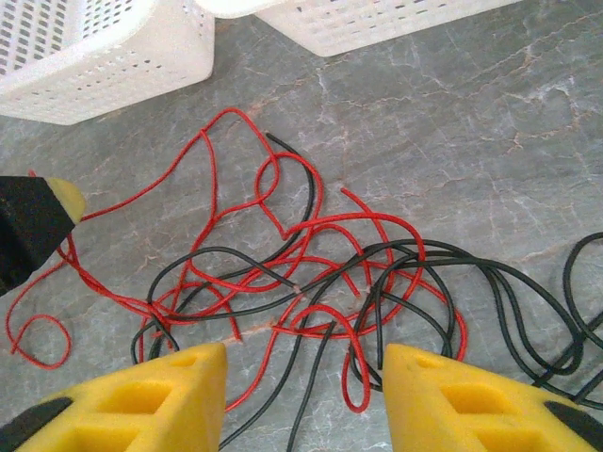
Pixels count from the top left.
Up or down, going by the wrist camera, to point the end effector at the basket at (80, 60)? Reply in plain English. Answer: Up.
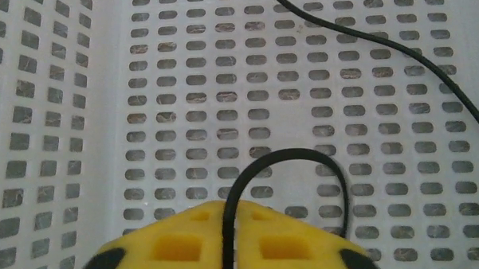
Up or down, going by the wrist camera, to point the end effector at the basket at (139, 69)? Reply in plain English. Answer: Up.
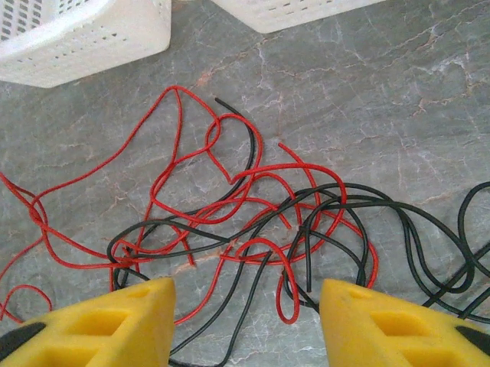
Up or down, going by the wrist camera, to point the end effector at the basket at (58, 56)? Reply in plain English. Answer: Up.
